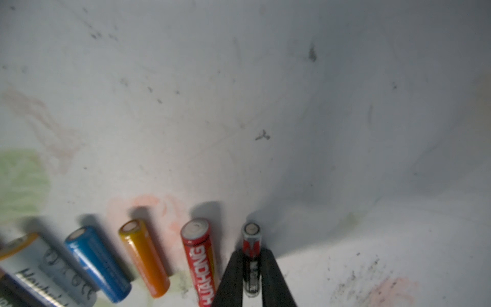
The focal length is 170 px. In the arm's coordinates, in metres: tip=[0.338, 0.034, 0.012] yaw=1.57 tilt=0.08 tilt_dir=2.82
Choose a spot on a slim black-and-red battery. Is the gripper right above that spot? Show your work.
Slim black-and-red battery: at (250, 239)
Where the gripper would land: (247, 256)
Error right in the picture ≈ 0.001 m
Error up in the picture ≈ 0.019 m
Picture right, in the arm's axes = (cos(yaw), sin(yaw)) = (cos(1.57), sin(1.57)) = (0.001, 1.000)
Picture up, in the arm's axes = (-sin(yaw), cos(yaw)) = (-1.000, 0.001)
Move = error right × picture right + error up × picture up = 0.001 × (0.001, 1.000) + 0.019 × (-1.000, 0.001) = (-0.019, 0.001) m
Goal = tip + move = (0.338, 0.034) + (-0.019, 0.001) = (0.319, 0.035) m
Distance to move = √((-0.019)² + 0.001²) = 0.019 m
Lined up (within 0.02 m)? 0.019 < 0.02, so yes
